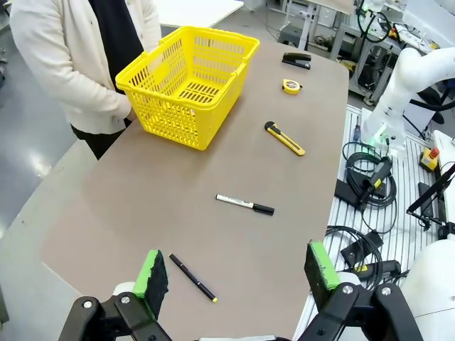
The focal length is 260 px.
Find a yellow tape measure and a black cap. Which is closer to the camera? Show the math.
Yellow tape measure: at (291, 86), depth ≈ 83.7 cm
Black cap: at (264, 209), depth ≈ 57.4 cm
Comparison: 57.4 < 83.7
Closer to the camera: black cap
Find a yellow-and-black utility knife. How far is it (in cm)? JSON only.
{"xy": [284, 138], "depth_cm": 70.2}
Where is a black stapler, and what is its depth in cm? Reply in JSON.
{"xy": [296, 60], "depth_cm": 94.5}
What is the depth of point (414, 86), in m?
0.686
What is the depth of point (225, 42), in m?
0.714
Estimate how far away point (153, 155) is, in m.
0.650
